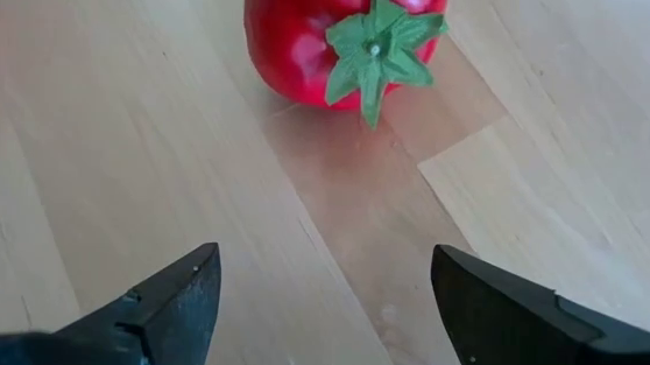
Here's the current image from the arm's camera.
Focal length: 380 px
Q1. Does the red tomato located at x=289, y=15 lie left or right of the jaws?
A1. Left.

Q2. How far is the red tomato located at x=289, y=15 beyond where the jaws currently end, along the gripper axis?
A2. Roughly 28 mm.

